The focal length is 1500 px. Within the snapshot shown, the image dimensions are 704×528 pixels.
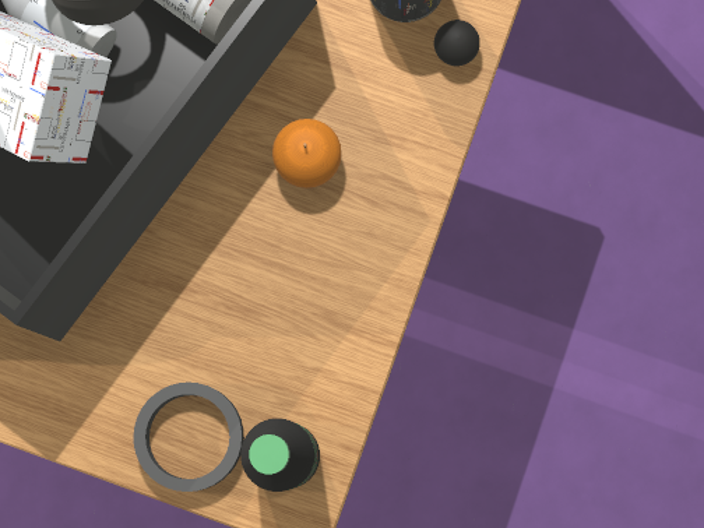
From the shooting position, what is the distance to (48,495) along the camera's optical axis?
1978 millimetres

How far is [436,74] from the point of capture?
1412 millimetres

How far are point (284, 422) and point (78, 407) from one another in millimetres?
248

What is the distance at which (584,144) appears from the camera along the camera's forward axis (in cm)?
202.7

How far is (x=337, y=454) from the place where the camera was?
53.82 inches

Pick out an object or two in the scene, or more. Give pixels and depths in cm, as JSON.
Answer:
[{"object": "ball", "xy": [457, 42], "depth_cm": 137.2}]

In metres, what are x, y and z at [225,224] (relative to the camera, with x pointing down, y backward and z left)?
(-0.037, -1.397, 0.118)

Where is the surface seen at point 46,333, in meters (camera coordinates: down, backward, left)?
(0.061, -1.321, 0.270)

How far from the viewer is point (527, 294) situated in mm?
2002

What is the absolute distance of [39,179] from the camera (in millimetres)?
1403

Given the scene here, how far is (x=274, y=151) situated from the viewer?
1362 millimetres

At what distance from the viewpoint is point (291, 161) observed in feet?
4.42
